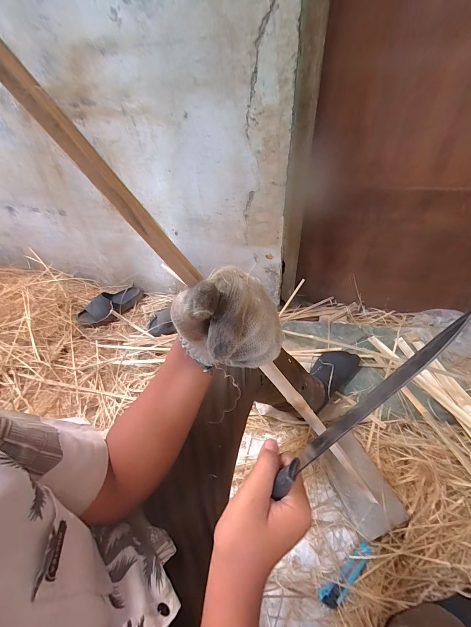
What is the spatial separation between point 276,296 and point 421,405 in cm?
56.9

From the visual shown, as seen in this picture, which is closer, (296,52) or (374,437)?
(296,52)

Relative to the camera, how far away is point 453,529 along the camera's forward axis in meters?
0.519

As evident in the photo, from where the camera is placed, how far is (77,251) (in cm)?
112.0

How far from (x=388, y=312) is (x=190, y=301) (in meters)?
1.071

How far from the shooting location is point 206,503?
1.123 ft

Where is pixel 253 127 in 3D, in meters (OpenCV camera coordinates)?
(0.046, -0.488, 0.689)

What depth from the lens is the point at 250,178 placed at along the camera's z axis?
77.8 cm

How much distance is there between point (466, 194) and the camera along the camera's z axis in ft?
2.481

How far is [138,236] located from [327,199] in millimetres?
681

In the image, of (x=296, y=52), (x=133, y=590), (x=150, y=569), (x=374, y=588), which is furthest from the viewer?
(x=296, y=52)

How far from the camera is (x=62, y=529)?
215 mm

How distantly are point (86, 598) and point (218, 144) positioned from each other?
0.874 m

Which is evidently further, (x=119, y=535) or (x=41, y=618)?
(x=119, y=535)

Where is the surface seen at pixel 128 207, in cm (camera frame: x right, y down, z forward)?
(-7.0, -6.9, 17.2)

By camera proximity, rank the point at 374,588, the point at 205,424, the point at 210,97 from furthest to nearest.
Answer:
1. the point at 210,97
2. the point at 374,588
3. the point at 205,424

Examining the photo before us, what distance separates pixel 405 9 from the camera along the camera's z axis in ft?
1.879

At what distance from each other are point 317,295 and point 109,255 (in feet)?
2.930

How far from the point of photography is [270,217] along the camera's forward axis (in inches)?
32.89

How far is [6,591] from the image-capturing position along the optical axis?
6.67 inches

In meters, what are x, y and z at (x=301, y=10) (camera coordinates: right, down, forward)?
(0.139, -0.636, 0.550)

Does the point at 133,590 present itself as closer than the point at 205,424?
Yes

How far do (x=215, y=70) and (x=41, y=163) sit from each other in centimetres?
64.4
